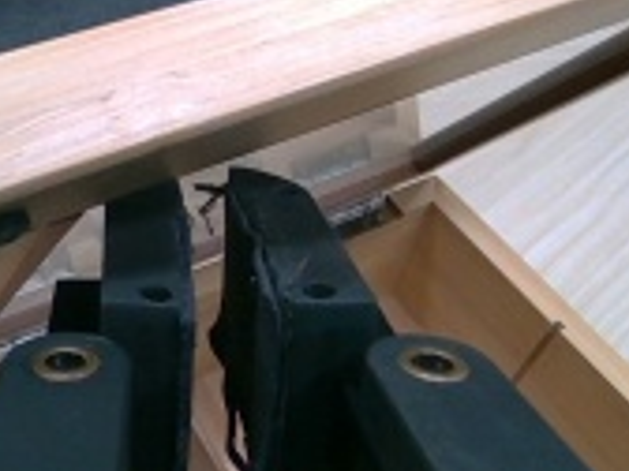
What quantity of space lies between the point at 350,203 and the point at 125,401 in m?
0.283

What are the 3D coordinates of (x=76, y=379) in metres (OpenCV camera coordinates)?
(-0.020, 0.012, 0.067)

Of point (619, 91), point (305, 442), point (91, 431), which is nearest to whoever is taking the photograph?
point (91, 431)

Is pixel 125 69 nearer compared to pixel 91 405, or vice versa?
pixel 91 405

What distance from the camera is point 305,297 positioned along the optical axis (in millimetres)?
80

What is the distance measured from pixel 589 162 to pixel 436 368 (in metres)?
0.453

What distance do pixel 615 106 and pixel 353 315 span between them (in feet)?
1.648

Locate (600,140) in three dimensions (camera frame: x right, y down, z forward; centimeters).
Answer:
(16.1, -5.7, 51.9)

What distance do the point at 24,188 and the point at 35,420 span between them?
0.083ft

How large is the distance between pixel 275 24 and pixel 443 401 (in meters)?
0.049

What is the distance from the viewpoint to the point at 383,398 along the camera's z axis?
72mm

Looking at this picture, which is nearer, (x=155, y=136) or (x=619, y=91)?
(x=155, y=136)

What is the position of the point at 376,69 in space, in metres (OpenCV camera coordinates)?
(0.007, -0.019, 0.097)

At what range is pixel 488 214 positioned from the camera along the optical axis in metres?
0.462

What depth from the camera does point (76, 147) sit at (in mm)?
80

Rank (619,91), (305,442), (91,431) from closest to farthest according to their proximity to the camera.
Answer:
1. (91,431)
2. (305,442)
3. (619,91)

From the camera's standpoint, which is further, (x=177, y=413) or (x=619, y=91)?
(x=619, y=91)

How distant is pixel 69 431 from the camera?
6.1 centimetres

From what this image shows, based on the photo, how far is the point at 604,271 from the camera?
452mm

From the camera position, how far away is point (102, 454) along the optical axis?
0.059 meters

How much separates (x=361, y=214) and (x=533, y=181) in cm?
17.4

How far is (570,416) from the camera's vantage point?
0.333 metres

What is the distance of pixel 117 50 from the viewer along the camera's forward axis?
89 mm
